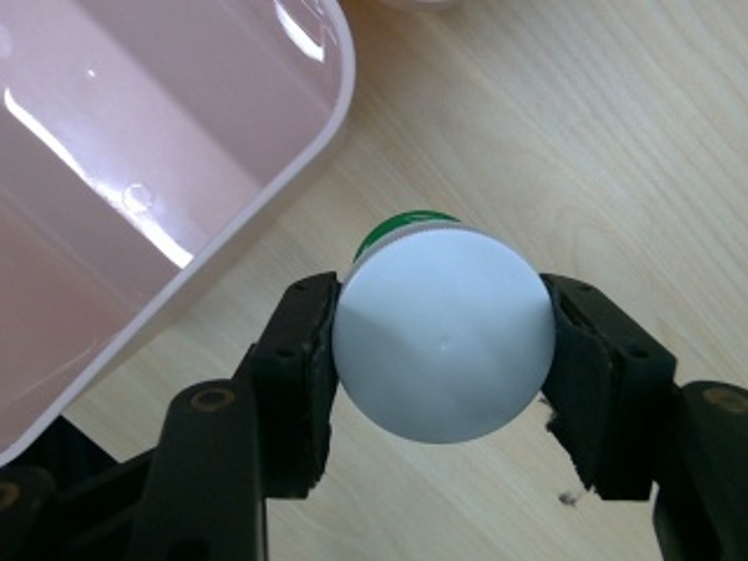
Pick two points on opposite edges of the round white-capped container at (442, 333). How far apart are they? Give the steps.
Real size ≈ 3.6 cm
Edges: (393, 433), (492, 237)
Size in the image = √((492 - 393)² + (433 - 237)²) = 220 px
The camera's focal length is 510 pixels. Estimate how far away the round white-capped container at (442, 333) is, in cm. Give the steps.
Depth = focal length × real size / size in the image = 510 × 3.6 / 220 = 8.3 cm
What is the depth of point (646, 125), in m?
0.250
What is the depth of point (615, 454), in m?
0.071
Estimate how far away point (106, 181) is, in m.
0.237
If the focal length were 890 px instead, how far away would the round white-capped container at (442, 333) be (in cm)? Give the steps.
Depth = focal length × real size / size in the image = 890 × 3.6 / 220 = 14.6 cm
